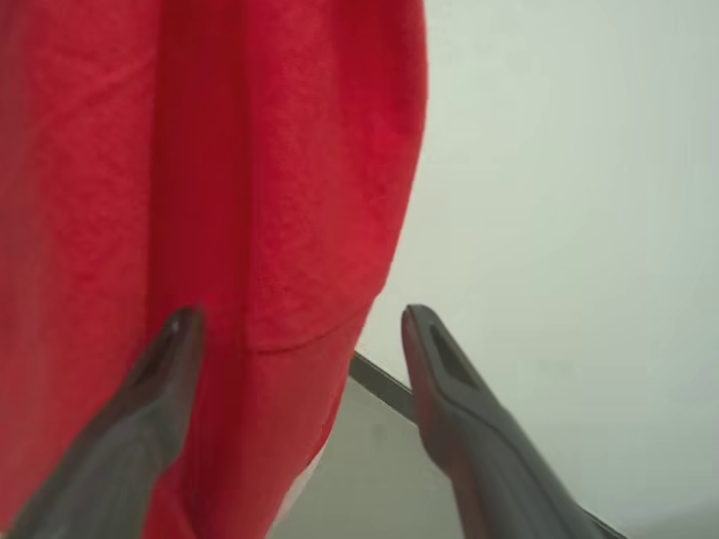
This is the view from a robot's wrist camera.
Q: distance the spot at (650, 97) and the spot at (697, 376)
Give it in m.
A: About 0.251 m
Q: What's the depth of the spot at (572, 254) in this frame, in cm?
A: About 51.3 cm
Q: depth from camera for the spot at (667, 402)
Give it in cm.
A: About 48.9 cm
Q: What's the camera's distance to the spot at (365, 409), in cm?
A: About 73.9 cm
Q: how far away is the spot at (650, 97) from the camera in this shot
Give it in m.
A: About 0.435 m
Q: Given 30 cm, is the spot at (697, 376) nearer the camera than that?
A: No
